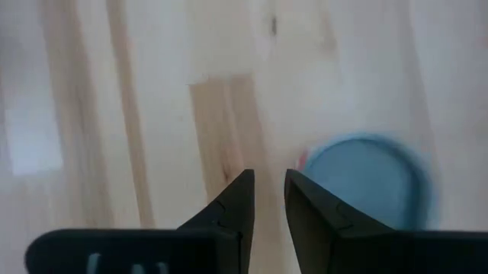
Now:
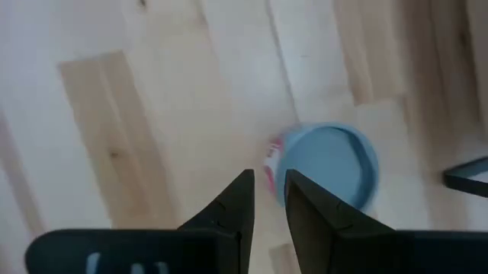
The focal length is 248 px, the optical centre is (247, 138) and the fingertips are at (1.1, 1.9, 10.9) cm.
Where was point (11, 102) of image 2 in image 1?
[146, 117]
